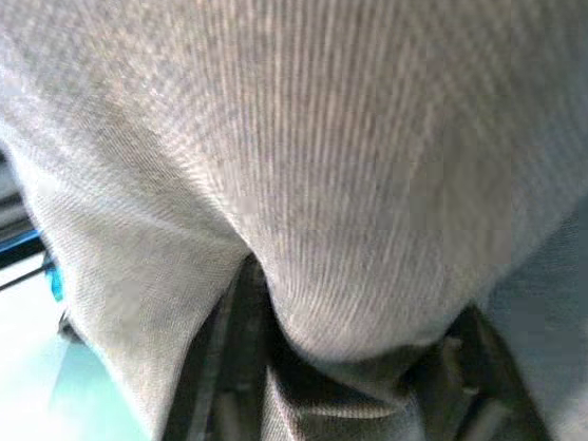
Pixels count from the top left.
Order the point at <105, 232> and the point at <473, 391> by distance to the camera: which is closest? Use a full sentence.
The nearer to the camera, of the point at <105, 232> and the point at <473, 391>, is the point at <473, 391>.
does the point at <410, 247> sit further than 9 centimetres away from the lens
No.
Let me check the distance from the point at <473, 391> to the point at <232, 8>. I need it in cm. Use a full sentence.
Measured in 3D, the distance from the point at <473, 391> to the point at <232, 8> is 7.1 centimetres.
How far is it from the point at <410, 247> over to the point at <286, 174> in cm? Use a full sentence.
The point at <286, 174> lies at a distance from the point at <410, 247> of about 2.0 centimetres.
